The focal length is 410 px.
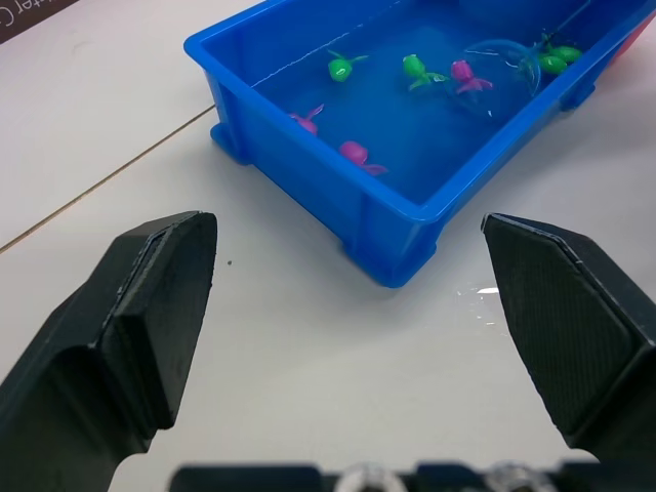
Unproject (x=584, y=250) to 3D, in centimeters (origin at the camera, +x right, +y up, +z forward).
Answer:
(4.6, -0.1, 7.1)

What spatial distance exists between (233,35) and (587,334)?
0.272 metres

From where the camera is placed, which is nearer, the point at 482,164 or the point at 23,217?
the point at 482,164

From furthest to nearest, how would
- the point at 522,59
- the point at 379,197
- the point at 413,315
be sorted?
the point at 522,59 > the point at 413,315 > the point at 379,197

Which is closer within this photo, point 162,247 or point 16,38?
point 162,247

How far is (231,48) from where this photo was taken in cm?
27.1

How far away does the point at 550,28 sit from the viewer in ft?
1.099

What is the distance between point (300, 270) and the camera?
25.2cm

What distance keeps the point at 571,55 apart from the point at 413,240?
240 millimetres

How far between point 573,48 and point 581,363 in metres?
0.356

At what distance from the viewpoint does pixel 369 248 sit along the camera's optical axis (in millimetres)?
238

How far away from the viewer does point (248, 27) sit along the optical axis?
268 mm

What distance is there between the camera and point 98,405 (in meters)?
0.059

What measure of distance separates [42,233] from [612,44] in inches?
15.32

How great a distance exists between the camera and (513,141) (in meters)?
0.211

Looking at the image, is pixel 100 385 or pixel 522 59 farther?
pixel 522 59

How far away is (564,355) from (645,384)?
13 millimetres

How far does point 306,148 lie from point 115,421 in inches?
6.67

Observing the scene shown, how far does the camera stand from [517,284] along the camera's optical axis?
85mm

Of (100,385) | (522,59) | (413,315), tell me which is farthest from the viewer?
(522,59)

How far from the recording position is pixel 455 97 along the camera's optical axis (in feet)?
1.008

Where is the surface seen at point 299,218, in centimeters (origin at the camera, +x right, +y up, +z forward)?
(-1.7, 1.6, 27.2)

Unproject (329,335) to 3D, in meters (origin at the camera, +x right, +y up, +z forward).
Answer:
(0.002, -0.053, 0.229)
